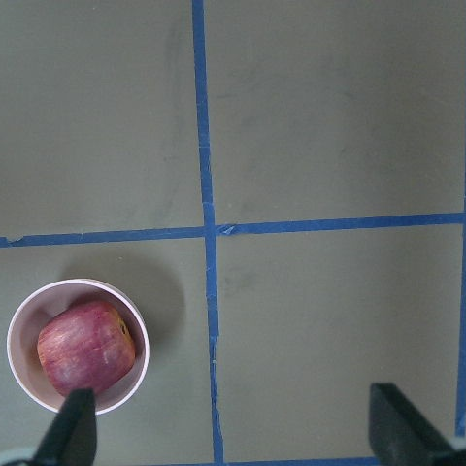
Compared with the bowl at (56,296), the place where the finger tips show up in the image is lower.
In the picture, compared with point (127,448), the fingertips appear higher.
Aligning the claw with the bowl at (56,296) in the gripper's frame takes 0.138 meters left and 0.023 meters down.
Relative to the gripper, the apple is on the left.
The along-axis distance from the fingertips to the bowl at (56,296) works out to 0.239 meters.
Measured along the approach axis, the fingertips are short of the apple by 0.191 meters.
